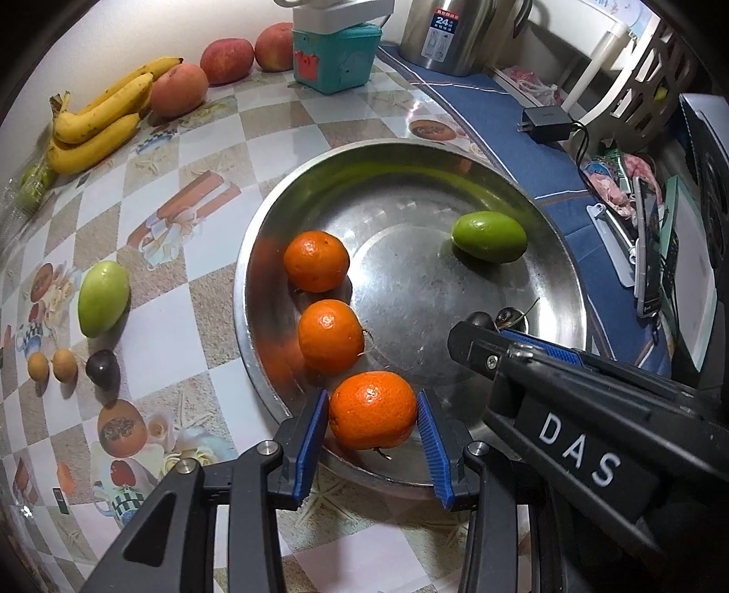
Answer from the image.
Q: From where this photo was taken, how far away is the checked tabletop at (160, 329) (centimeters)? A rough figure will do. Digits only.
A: 15
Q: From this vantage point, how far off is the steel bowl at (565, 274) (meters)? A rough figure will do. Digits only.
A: 0.18
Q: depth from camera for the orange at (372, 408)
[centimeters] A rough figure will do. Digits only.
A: 10
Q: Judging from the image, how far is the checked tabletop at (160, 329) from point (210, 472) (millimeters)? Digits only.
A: 129
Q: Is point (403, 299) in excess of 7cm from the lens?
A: Yep.
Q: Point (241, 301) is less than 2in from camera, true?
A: Nope.
